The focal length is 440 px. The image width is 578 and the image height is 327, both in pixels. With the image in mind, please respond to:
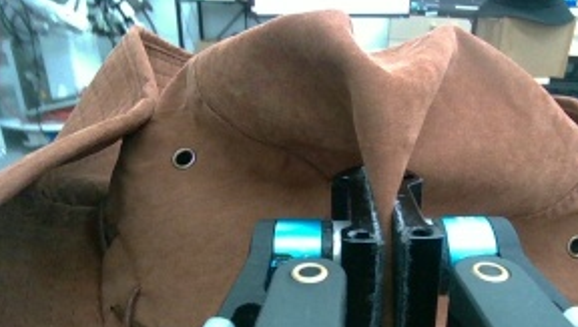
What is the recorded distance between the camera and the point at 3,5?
2676 millimetres

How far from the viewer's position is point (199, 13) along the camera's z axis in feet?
11.281

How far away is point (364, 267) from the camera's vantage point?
0.270 ft

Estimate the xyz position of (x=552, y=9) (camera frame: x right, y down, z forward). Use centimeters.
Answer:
(83.7, -49.1, 133.3)

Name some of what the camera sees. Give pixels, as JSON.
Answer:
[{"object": "hat", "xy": [233, 137]}]

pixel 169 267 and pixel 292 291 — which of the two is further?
pixel 169 267

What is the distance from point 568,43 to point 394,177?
1.589 m

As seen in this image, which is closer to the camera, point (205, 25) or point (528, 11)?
point (528, 11)

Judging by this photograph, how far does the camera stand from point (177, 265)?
17.2 cm

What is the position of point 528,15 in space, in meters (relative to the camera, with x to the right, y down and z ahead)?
(0.743, -0.461, 1.308)

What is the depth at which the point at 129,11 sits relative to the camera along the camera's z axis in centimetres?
297.6

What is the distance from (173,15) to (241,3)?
1.916 ft

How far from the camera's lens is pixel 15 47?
111.34 inches

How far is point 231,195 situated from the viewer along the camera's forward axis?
0.569ft

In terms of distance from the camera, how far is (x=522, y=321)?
0.185ft

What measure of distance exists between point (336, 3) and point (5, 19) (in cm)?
213.9

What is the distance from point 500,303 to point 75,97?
10.637ft
